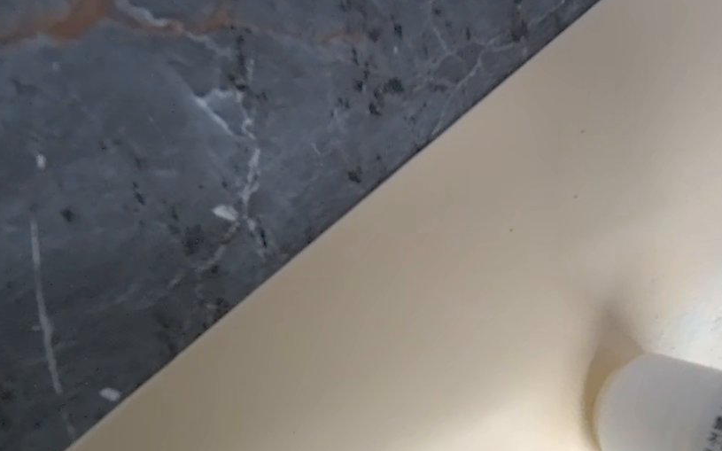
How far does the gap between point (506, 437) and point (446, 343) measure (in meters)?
0.021

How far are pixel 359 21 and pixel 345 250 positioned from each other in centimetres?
3.3

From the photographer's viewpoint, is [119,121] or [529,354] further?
[529,354]

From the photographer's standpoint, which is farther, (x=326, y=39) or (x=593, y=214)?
(x=593, y=214)

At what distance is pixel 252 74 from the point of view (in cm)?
8.8

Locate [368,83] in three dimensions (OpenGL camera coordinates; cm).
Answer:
(0.1, 2.0, -9.6)

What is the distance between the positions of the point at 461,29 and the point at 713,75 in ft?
0.217

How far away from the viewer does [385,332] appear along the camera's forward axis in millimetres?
94

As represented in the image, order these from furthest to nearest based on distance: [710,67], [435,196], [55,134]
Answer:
1. [710,67]
2. [435,196]
3. [55,134]

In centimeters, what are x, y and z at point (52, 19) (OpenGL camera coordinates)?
(-3.7, 2.3, -7.8)

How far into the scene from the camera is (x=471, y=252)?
0.102m

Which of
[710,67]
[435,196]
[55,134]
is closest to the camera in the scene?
[55,134]

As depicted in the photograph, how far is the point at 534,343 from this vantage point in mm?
107

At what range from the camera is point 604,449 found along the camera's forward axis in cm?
10.8

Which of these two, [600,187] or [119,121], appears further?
[600,187]

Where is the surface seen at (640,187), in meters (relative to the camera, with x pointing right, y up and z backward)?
(0.057, 0.007, -0.120)

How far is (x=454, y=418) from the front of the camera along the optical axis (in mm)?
98

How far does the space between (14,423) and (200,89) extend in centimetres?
4.7

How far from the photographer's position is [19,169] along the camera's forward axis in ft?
0.247

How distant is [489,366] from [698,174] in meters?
0.066

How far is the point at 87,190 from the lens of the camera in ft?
0.257

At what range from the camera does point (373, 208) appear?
0.095 m
